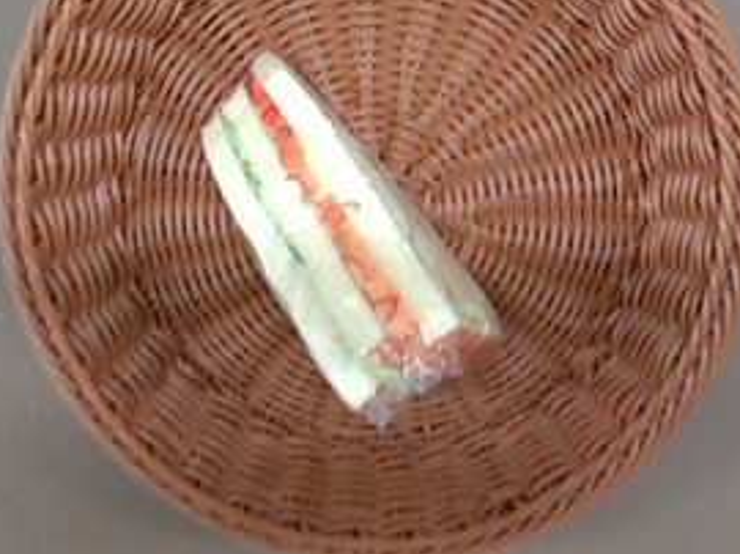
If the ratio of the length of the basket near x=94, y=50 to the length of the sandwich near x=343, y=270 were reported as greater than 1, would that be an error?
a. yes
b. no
b
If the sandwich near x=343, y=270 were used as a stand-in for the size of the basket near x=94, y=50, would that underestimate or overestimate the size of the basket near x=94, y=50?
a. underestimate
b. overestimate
a
